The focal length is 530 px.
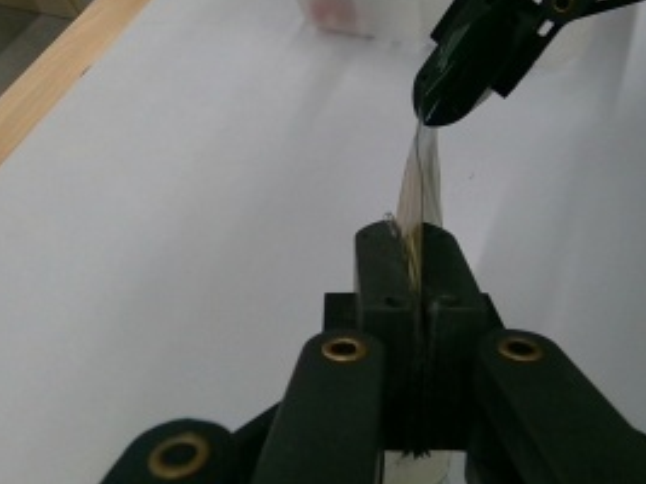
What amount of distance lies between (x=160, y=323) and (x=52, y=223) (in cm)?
12.0

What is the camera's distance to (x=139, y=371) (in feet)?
0.97

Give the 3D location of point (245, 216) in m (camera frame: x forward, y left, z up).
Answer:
(0.337, 0.049, 0.016)

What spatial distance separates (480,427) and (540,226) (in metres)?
0.24

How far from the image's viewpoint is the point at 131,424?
0.925 ft

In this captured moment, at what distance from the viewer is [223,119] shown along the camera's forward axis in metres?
0.38

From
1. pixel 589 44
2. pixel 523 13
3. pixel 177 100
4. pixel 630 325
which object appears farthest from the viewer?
pixel 177 100

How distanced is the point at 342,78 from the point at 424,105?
25.5 cm

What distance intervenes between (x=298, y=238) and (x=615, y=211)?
18.5cm

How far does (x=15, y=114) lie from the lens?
460 mm

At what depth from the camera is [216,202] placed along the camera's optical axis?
0.35 m

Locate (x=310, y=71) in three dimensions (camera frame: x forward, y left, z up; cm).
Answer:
(39.3, 0.9, 12.8)

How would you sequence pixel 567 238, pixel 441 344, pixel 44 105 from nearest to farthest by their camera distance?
1. pixel 441 344
2. pixel 567 238
3. pixel 44 105

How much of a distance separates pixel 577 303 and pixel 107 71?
1.285ft

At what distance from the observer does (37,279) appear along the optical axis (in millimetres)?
340

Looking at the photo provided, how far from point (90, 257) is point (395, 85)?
0.24 metres

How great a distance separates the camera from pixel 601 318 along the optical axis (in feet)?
0.87

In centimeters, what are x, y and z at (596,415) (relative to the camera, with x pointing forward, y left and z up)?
(5.9, -3.2, -2.0)

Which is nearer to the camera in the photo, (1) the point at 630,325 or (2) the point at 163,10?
(1) the point at 630,325

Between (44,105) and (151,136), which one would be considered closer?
(151,136)

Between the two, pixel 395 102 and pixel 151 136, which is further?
pixel 151 136

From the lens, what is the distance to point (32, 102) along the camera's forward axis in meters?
0.46

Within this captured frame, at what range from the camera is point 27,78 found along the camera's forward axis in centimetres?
48.2
